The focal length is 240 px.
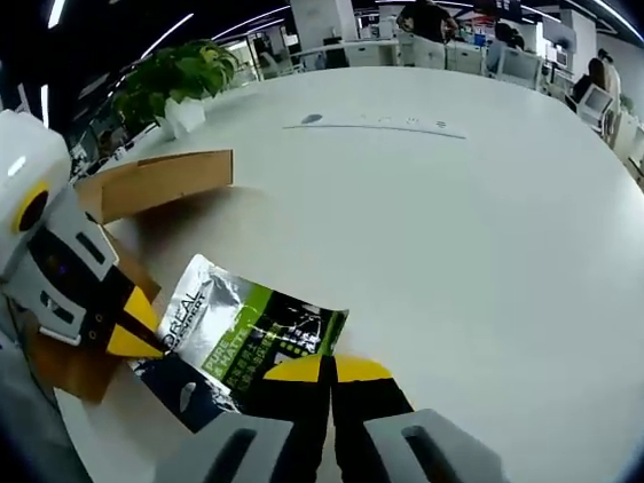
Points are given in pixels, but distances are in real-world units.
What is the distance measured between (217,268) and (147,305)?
6.6cm

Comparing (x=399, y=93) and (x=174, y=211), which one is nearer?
(x=174, y=211)

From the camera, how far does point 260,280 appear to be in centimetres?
17.6

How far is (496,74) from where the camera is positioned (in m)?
1.293

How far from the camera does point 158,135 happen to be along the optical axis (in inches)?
30.10

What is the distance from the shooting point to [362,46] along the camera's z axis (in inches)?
83.77

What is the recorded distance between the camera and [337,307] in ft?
0.490

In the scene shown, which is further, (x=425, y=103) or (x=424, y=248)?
(x=425, y=103)

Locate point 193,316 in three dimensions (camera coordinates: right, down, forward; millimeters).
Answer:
(-98, 56, 158)

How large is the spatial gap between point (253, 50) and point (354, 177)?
6367mm

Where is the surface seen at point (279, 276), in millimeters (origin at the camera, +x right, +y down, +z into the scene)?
(-32, 26, 175)

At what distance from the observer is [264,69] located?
4.325 meters

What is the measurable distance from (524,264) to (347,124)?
0.985 feet

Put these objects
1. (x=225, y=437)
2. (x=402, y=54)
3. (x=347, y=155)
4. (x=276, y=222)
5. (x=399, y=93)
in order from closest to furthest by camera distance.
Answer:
(x=225, y=437) → (x=276, y=222) → (x=347, y=155) → (x=399, y=93) → (x=402, y=54)

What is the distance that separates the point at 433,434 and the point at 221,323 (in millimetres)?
153

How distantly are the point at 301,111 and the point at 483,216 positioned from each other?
38.3 centimetres

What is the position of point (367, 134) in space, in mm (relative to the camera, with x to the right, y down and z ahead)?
(60, -145, 299)

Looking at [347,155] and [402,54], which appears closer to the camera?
[347,155]

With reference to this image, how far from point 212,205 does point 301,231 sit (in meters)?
0.133

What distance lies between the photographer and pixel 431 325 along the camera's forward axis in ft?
0.418

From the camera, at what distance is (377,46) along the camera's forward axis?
2065 millimetres

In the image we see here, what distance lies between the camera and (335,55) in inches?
142.79

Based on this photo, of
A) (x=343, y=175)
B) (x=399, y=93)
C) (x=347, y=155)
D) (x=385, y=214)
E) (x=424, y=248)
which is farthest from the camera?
(x=399, y=93)
